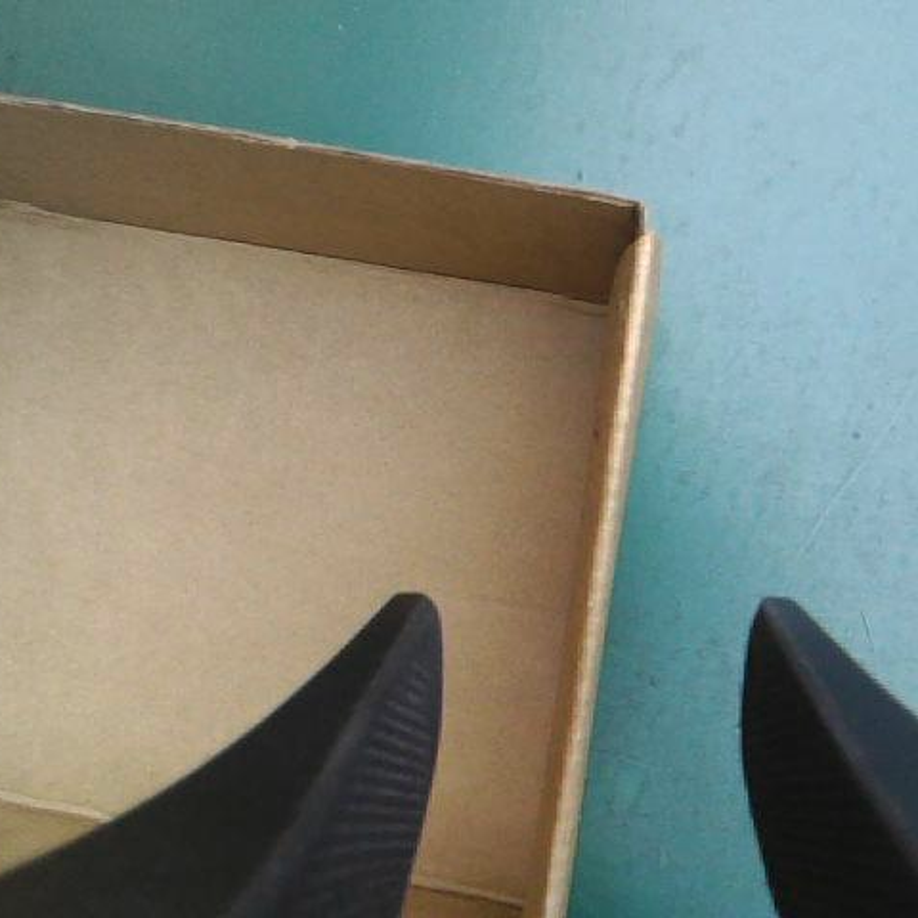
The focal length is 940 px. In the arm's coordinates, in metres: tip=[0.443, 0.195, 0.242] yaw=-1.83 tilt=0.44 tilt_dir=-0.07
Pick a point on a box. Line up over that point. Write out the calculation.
Box: at (291, 383)
Where the gripper would land: (629, 563)
Error right in the image: about -0.100 m
Error up in the image: about 0.050 m
Image right, in the arm's axes = (cos(yaw), sin(yaw)) = (cos(-1.83), sin(-1.83)) = (-0.256, -0.967)
Image up, in the arm's axes = (-sin(yaw), cos(yaw)) = (0.967, -0.256)
Move = error right * image right + error up * image up = -0.100 * (-0.256, -0.967) + 0.050 * (0.967, -0.256) = (0.074, 0.084) m
Goal = tip + move = (0.443, 0.195) + (0.074, 0.084) = (0.517, 0.279) m
Distance to move = sqrt(0.074^2 + 0.084^2) = 0.112 m
Already lined up (within 0.02 m)? 0.112 >= 0.02, so no
